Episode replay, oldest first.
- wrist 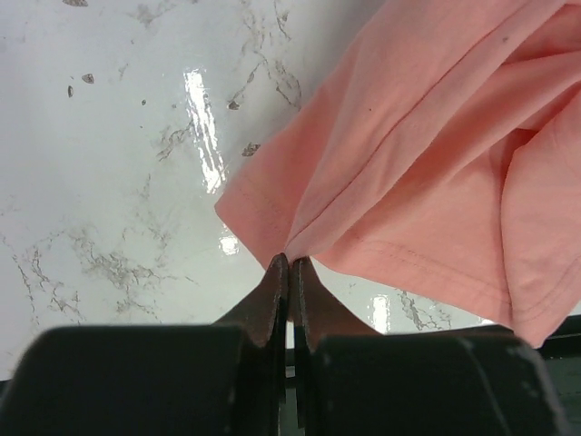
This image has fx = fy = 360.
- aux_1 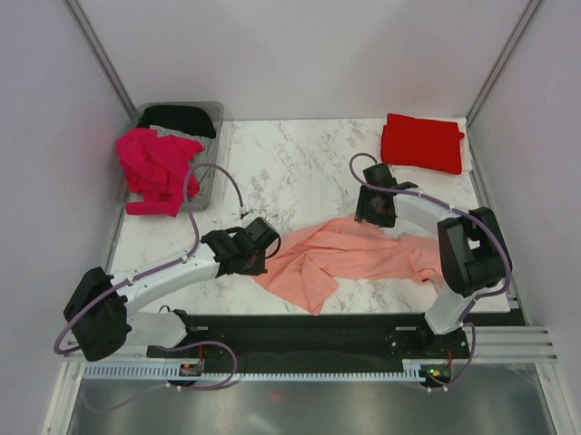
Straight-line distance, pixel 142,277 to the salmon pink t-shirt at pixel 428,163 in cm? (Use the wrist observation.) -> 17.8 centimeters
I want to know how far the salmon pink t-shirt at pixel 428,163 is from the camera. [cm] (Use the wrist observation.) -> 18.3 centimeters
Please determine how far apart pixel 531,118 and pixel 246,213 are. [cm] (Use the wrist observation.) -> 15.6 centimeters
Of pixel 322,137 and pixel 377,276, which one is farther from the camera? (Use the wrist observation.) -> pixel 377,276
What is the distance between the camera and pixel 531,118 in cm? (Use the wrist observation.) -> 17.8 centimeters
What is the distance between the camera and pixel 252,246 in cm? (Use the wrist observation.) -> 20.5 centimeters
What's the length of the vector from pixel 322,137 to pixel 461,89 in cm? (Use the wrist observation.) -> 6.5 centimeters
